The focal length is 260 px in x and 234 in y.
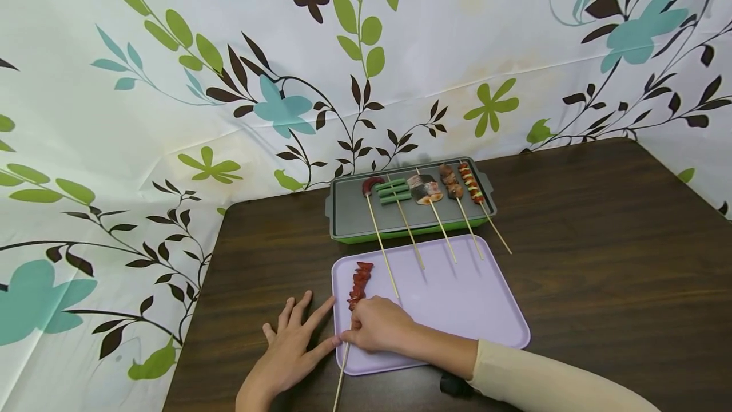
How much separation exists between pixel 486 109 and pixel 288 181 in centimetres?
45.7

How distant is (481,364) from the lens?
0.999 feet

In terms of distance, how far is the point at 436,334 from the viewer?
344mm

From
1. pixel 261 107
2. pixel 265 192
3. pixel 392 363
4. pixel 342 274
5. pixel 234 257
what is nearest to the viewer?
pixel 392 363

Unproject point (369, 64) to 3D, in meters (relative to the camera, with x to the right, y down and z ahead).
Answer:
(0.000, -0.232, 0.387)

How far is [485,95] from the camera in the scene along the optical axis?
474 mm

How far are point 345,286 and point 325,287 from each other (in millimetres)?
45

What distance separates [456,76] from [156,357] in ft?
2.357

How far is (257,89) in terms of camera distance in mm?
418

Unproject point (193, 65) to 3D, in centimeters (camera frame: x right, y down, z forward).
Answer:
(-25.5, -22.5, 37.9)

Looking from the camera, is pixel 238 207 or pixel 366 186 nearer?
pixel 366 186

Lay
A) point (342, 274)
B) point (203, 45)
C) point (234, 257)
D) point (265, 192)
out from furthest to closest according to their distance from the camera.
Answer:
point (265, 192)
point (234, 257)
point (342, 274)
point (203, 45)

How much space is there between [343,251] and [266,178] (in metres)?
0.267

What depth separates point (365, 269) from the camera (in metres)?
0.496

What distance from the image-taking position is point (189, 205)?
572mm

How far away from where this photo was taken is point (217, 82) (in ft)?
1.321

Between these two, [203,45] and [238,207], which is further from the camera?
[238,207]

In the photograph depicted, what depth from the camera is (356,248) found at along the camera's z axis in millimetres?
547

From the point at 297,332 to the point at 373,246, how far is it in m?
0.220

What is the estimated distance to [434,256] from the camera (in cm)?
50.6

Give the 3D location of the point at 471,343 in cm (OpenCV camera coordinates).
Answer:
(12.9, 19.3, 33.2)

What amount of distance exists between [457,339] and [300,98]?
0.460 metres
